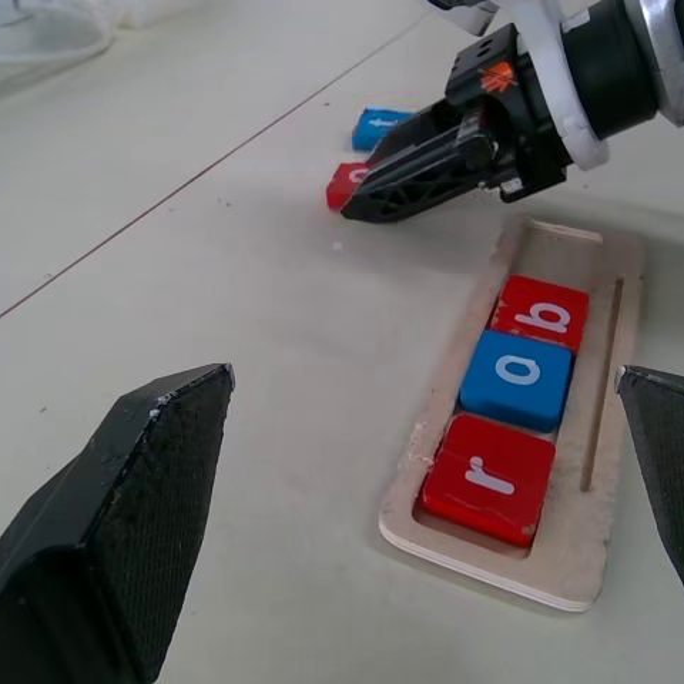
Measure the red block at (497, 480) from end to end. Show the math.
True span ≈ 3.2 cm
Opposite edges: (437, 458), (543, 498)
Span in pixels = √((543 − 437)² + (498 − 458)²) = 113 px
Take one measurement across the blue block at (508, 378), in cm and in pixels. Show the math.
True span ≈ 3.3 cm
Opposite edges: (468, 368), (567, 393)
Span in pixels = √((567 − 468)² + (393 − 368)²) = 102 px
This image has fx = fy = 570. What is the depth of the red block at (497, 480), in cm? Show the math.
Distance = focal length × true span / span in pixels = 570 × 3.2 / 113 = 16.1 cm
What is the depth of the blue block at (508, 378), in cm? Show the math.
Distance = focal length × true span / span in pixels = 570 × 3.3 / 102 = 18.4 cm
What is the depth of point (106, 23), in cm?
44.9
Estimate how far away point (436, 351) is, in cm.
21.1
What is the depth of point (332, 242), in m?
0.258
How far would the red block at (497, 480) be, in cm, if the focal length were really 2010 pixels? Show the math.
Distance = focal length × true span / span in pixels = 2010 × 3.2 / 113 = 56.9 cm
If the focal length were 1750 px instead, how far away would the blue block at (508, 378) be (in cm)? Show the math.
Distance = focal length × true span / span in pixels = 1750 × 3.3 / 102 = 56.6 cm
